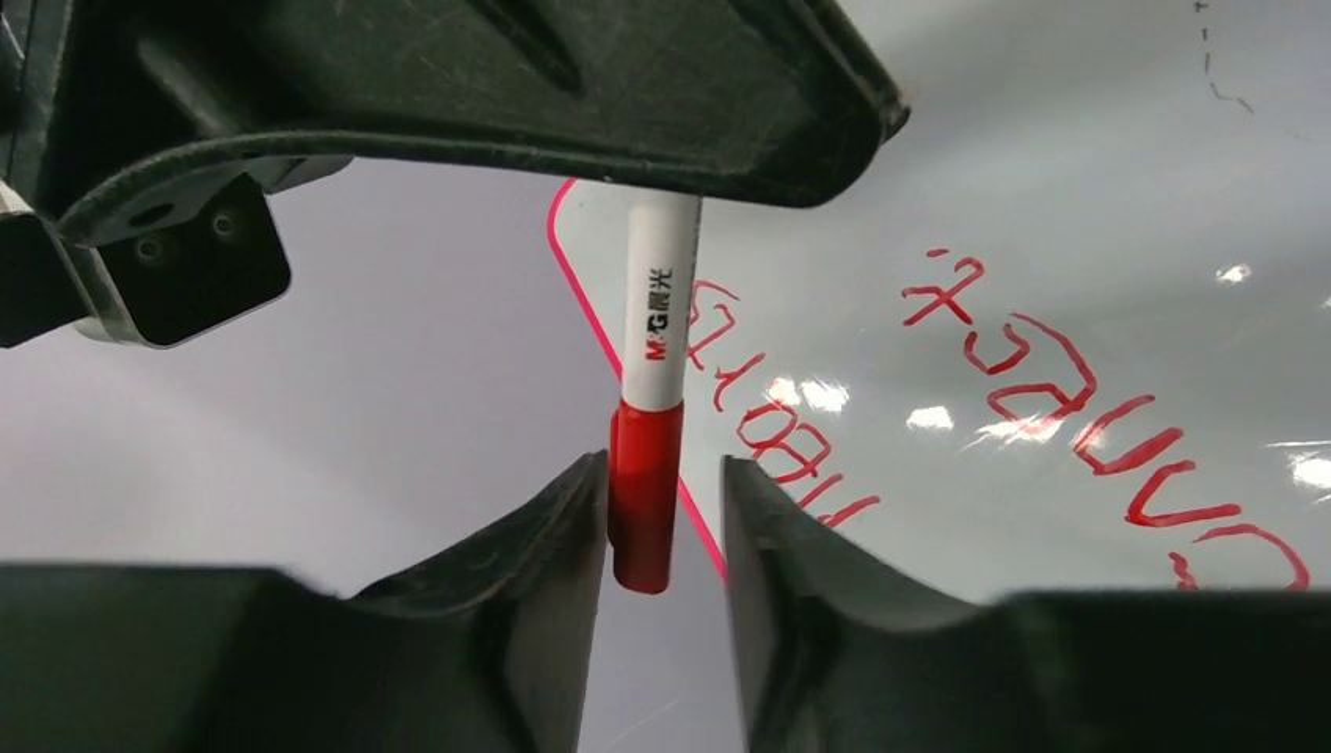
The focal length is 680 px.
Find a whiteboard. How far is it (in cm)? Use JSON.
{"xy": [1019, 336], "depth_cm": 23.6}
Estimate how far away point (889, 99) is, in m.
0.08
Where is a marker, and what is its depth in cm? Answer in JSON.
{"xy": [667, 212], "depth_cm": 9.3}
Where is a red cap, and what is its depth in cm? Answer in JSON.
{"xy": [644, 432], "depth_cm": 11.2}
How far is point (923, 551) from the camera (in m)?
0.25
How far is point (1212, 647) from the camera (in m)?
0.03
